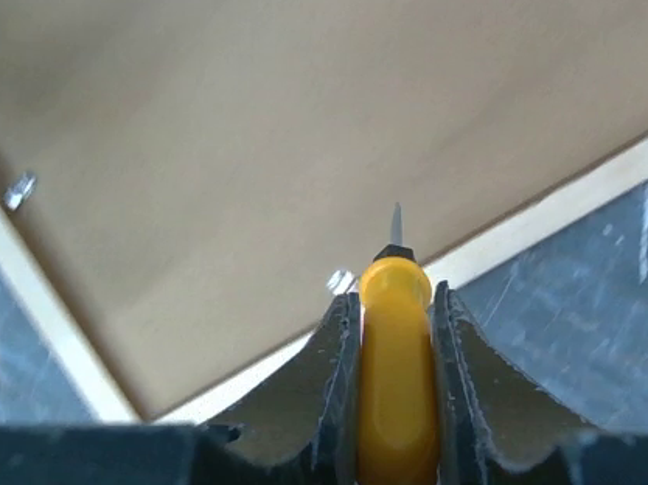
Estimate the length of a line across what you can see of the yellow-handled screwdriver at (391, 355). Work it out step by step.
Actual span ≈ 1.1 cm
Edges: (361, 355), (432, 355)
Apparent span = 432 - 361 = 71 px
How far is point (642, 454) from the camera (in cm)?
3.3
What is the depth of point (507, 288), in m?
0.302
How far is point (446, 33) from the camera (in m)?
0.282
